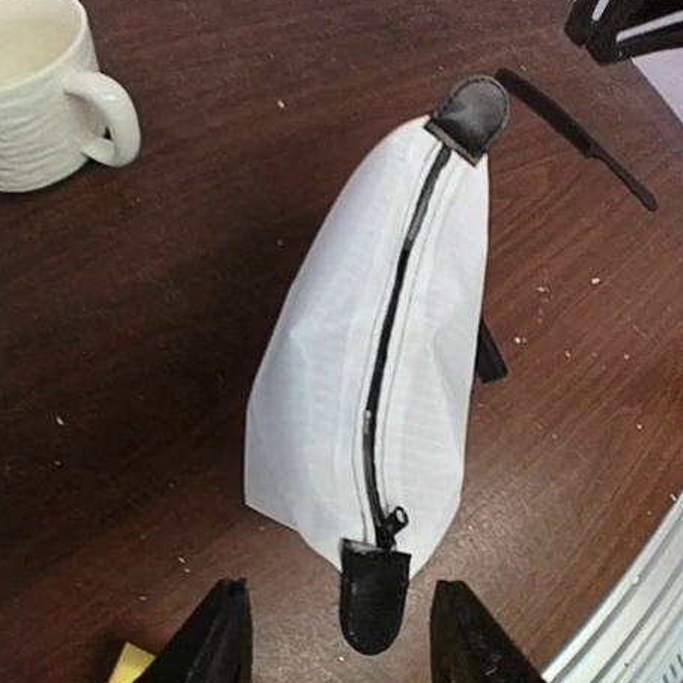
### Someone meant to say 'the right one' of the white pouch at (361, 388) and the yellow sponge block at (131, 655), as the camera sees them, but said 'the left one' by mistake. Which did they intend, the white pouch at (361, 388) or the yellow sponge block at (131, 655)?
The white pouch

### Suppose the yellow sponge block at (131, 655) gets nudged to the right in the picture; would it end up more centred?
Yes

### With y measured upward from the image's bottom edge, which of the zip at (391, 522) or the yellow sponge block at (131, 655) comes first when sorting by y ascending?
The yellow sponge block

